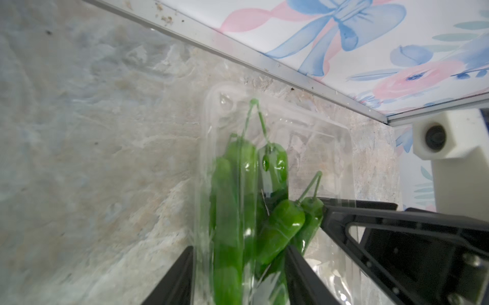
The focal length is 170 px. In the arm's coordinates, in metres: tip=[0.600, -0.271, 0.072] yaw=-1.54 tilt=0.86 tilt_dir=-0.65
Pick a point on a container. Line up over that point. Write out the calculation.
Container: at (314, 139)
Spot straight below the gripper: (205, 233)
Gap right in the picture ~ 0.160 m
Gap up in the picture ~ 0.093 m
Picture right, in the arm's axes = (cos(yaw), sin(yaw)) = (cos(-1.54), sin(-1.54)) = (0.031, -1.000)
Picture up, in the arm's axes = (-sin(yaw), cos(yaw)) = (1.000, 0.031)
Move = gap right * picture right + gap up * picture up = 0.160 * (0.031, -1.000) + 0.093 * (1.000, 0.031) = (0.098, -0.157) m
Goal = tip + move = (0.600, -0.271) + (0.098, -0.157) = (0.698, -0.428) m
Distance to move = sqrt(0.098**2 + (-0.157)**2) = 0.185 m
Lined up before the move (within 0.02 m)? 0.185 >= 0.02, so no
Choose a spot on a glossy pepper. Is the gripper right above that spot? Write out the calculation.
Glossy pepper: at (301, 238)
Spot straight below the gripper: (205, 233)
Gap right in the picture ~ 0.056 m
Gap up in the picture ~ -0.003 m
Picture right, in the arm's axes = (cos(yaw), sin(yaw)) = (cos(-1.54), sin(-1.54)) = (0.031, -1.000)
Picture up, in the arm's axes = (-sin(yaw), cos(yaw)) = (1.000, 0.031)
Move = gap right * picture right + gap up * picture up = 0.056 * (0.031, -1.000) + (-0.003) * (1.000, 0.031) = (-0.001, -0.056) m
Goal = tip + move = (0.600, -0.271) + (-0.001, -0.056) = (0.599, -0.327) m
Distance to move = sqrt((-0.001)**2 + (-0.056)**2) = 0.056 m
Lined up (within 0.02 m)? 0.056 >= 0.02, so no
